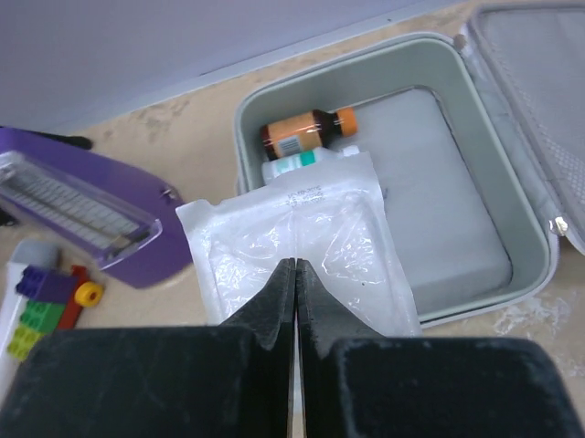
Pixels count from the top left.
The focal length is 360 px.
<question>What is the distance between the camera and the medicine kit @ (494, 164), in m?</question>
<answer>0.314</answer>
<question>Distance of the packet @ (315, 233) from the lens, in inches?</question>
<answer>7.0</answer>
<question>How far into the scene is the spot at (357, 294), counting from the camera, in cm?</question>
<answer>16.9</answer>
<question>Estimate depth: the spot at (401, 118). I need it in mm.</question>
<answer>399</answer>
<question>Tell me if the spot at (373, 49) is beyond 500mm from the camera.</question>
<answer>No</answer>
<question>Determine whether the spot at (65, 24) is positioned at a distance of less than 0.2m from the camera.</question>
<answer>No</answer>
